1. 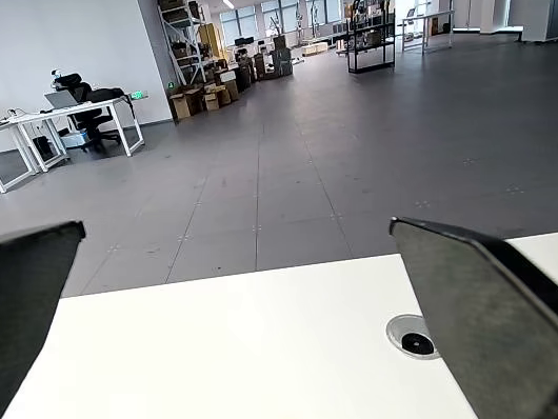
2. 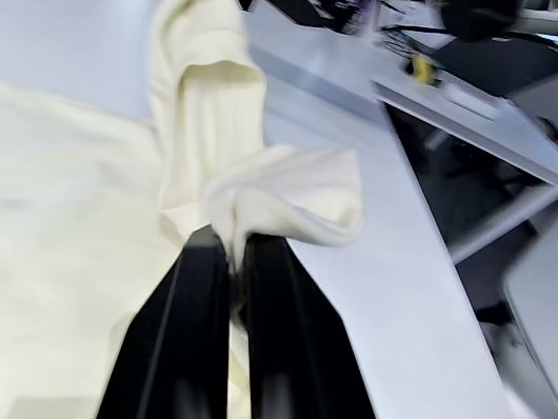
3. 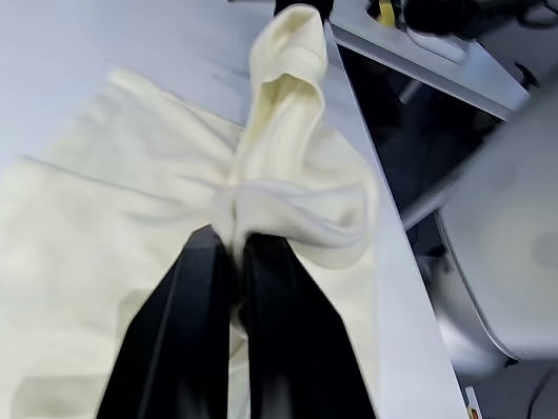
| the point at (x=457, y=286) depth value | 28 centimetres |
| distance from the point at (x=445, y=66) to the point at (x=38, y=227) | 97 centimetres |
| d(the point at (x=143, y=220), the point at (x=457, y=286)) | 26 centimetres |
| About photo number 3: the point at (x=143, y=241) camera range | 19 centimetres |
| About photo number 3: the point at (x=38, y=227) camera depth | 18 centimetres |
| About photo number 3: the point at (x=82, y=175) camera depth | 21 centimetres |
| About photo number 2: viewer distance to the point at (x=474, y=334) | 29 centimetres |
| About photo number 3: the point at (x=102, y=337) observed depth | 15 centimetres |
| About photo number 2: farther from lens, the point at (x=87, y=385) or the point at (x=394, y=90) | The point at (x=394, y=90) |
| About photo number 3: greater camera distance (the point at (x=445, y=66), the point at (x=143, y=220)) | The point at (x=445, y=66) |
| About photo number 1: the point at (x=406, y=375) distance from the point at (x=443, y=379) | 3 centimetres |
